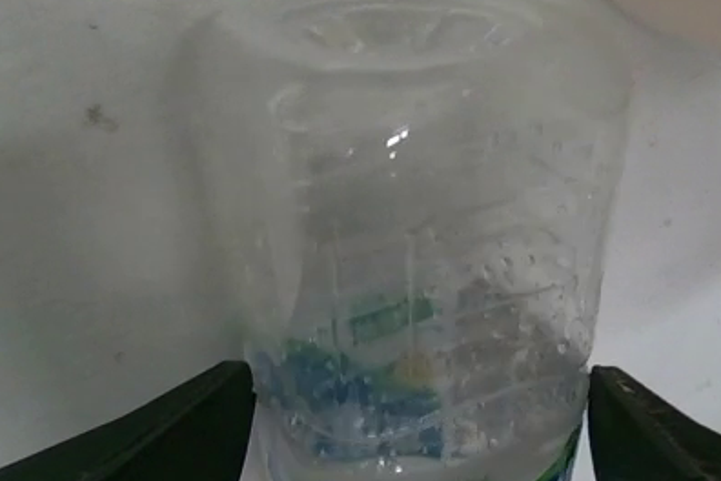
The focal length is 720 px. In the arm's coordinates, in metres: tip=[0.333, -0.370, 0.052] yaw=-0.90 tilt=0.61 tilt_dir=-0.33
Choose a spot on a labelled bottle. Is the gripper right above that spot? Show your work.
Labelled bottle: pixel (421, 405)
Going straight down, the gripper lands at: (415, 380)
Offset right in the picture ≈ -0.008 m
Offset up in the picture ≈ 0.010 m (measured parallel to the ground, though from here the point appears below the landing spot)
Picture right, in the arm's axes = (cos(yaw), sin(yaw)) = (cos(-0.90), sin(-0.90)) = (0.622, -0.783)
Picture up, in the arm's axes = (-sin(yaw), cos(yaw)) = (0.783, 0.622)
Move = offset right · picture right + offset up · picture up = -0.008 · (0.622, -0.783) + 0.010 · (0.783, 0.622) = (0.003, 0.012) m
Target = tip + move = (0.333, -0.370) + (0.003, 0.012) = (0.336, -0.358) m
Length of the move = √(0.003² + 0.012²) = 0.012 m
Lined up (within 0.02 m)? 0.012 < 0.02, so yes
